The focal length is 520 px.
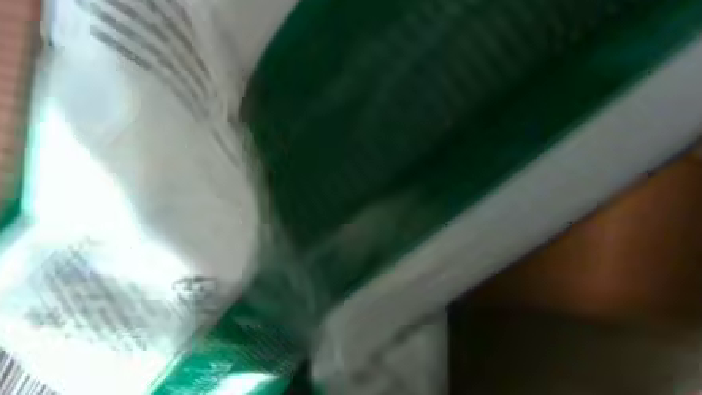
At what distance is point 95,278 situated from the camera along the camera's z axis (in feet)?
0.403

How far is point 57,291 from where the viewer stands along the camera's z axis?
12.5 cm

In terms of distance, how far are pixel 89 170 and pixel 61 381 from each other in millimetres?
57

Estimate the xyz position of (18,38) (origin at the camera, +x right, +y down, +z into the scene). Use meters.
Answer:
(-0.075, -0.036, 0.115)

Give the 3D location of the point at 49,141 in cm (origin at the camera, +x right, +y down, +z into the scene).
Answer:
(-7.0, -1.3, 11.8)

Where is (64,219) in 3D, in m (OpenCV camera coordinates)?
(-0.068, 0.005, 0.121)

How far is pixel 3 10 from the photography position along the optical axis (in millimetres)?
113

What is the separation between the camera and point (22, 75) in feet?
0.387

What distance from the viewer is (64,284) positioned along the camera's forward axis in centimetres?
12.4

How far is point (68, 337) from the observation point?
5.01 inches

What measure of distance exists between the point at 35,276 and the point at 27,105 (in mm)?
41

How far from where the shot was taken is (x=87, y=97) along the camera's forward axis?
115mm

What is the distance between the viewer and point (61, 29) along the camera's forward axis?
114mm

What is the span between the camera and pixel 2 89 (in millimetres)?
119
